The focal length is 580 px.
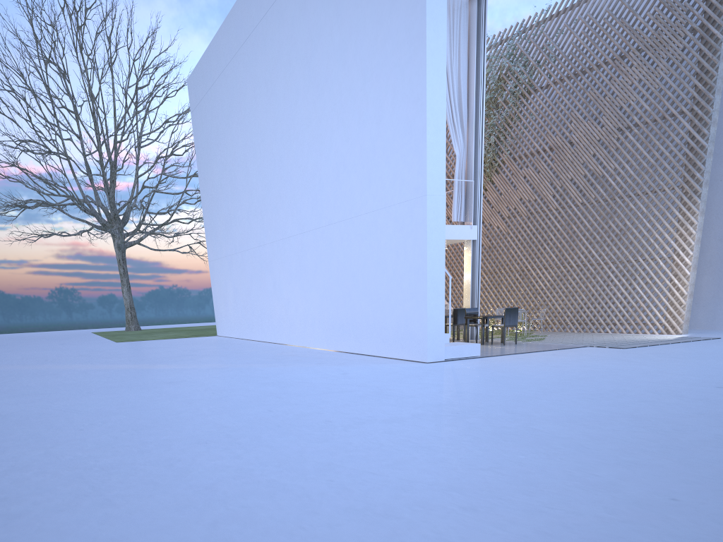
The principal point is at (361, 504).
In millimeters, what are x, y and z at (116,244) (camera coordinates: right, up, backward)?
(-6598, 6994, -15622)

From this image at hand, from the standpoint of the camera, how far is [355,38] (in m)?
5.39

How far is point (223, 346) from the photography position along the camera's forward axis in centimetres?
864

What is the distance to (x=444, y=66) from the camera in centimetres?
465

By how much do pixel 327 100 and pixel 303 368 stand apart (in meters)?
3.01

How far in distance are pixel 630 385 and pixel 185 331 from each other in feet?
42.9

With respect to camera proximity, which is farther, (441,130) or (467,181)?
(467,181)

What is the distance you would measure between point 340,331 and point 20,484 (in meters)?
5.17

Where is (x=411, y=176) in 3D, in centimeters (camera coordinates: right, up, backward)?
(43, 284, -503)

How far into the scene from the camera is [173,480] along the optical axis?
6.81 ft

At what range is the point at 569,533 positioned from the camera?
58.1 inches

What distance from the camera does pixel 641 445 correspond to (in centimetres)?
227

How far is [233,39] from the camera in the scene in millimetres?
8026

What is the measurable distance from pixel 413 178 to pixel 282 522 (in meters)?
4.47

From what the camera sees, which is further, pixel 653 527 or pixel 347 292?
pixel 347 292

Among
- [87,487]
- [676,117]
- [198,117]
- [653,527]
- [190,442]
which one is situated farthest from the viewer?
[198,117]

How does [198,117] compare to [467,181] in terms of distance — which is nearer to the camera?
[467,181]

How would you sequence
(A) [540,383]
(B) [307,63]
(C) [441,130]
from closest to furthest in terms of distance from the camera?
(A) [540,383]
(C) [441,130]
(B) [307,63]

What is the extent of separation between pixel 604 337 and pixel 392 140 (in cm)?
360

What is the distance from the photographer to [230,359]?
6583 mm

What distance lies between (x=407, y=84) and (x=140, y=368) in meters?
3.58

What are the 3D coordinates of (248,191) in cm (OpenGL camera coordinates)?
(-167, 464, -860)

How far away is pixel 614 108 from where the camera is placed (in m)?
7.27
